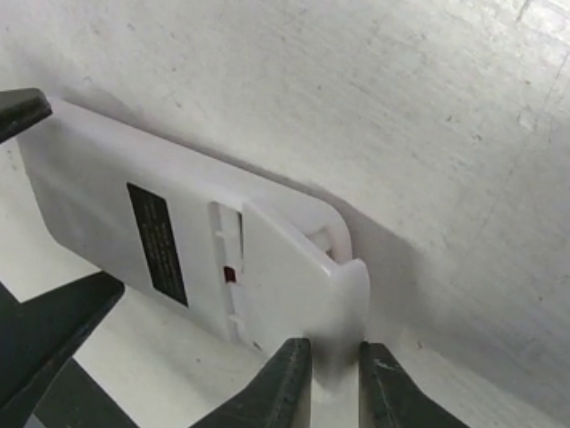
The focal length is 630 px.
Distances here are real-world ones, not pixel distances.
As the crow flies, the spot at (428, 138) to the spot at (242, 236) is 2.1 inches.
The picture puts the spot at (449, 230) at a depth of 5.2 inches.
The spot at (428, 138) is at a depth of 5.0 inches.
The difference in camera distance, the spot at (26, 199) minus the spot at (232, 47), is 5.3 inches.
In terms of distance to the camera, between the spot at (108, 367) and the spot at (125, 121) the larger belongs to the spot at (108, 367).
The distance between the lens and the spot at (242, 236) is 6.2 inches.
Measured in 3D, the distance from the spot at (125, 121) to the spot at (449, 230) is 4.5 inches.
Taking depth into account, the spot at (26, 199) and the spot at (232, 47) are 6.7 inches apart.
